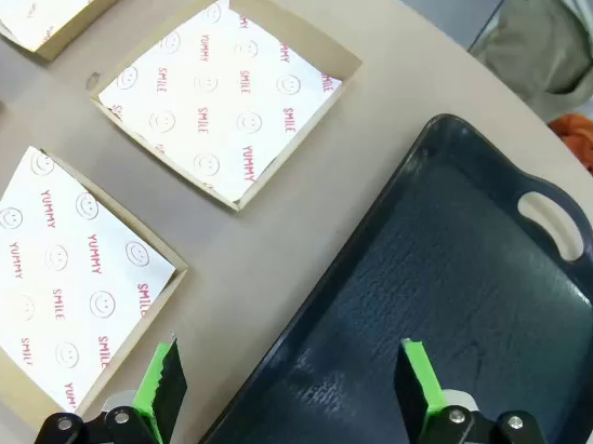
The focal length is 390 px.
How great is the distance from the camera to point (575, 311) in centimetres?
28.2

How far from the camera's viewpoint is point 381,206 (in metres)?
0.249

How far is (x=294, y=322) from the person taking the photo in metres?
0.219

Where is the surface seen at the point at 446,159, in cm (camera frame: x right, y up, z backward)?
(11.5, 4.9, -28.6)

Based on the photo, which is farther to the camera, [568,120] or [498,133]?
[568,120]

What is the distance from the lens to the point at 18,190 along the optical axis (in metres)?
0.204

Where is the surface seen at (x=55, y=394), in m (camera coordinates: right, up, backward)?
(-0.156, -0.110, -0.203)

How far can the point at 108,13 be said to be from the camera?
270 mm

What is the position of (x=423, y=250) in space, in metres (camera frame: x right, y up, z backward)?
(0.089, -0.019, -0.266)

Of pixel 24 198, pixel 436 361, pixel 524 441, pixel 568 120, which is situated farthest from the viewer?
pixel 568 120

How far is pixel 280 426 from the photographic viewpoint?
0.224 metres

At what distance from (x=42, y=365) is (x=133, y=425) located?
180mm

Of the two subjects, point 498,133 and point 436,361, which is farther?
point 498,133

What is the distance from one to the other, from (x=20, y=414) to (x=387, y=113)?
1.089 ft

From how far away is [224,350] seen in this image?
233 mm

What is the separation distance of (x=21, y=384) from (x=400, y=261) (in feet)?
0.890

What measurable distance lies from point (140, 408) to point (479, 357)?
0.247 m

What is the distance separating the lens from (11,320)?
0.685 ft

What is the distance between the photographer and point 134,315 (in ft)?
0.727

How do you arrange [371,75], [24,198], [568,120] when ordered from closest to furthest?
[24,198], [371,75], [568,120]

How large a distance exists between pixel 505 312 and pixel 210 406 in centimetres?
22.5

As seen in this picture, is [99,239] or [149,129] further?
[149,129]

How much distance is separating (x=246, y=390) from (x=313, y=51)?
0.242 m
